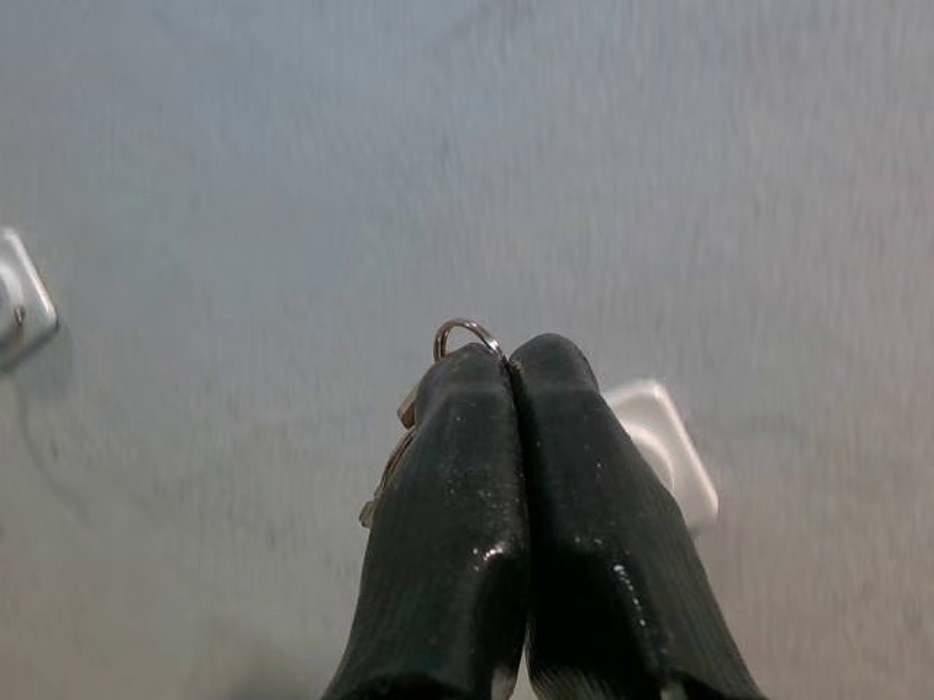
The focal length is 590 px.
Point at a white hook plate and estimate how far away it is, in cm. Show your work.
Position in the image: (670, 445)
Opposite edges: (629, 385), (715, 519)
Span in the image = sqrt((715 - 629)^2 + (519 - 385)^2) = 159 px
True span ≈ 4.1 cm
Distance from the camera = focal length * true span / span in the image = 590 * 4.1 / 159 = 15.2 cm
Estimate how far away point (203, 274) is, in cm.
20.3
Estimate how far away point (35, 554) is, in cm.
23.2
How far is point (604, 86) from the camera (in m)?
0.153
